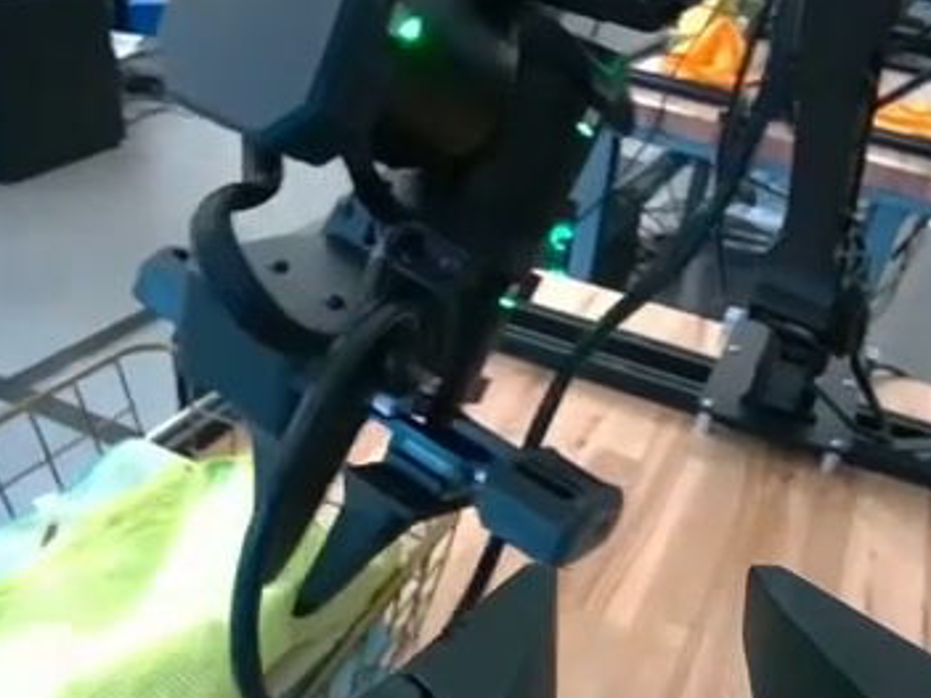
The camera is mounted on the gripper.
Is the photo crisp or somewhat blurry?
The photo is somewhat blurry, with soft detail throughout.
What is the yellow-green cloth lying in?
A wire basket
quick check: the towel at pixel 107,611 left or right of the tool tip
left
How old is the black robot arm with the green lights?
I can't tell how old the robot arm is from the photo.
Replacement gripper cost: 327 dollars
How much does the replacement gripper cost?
327 dollars
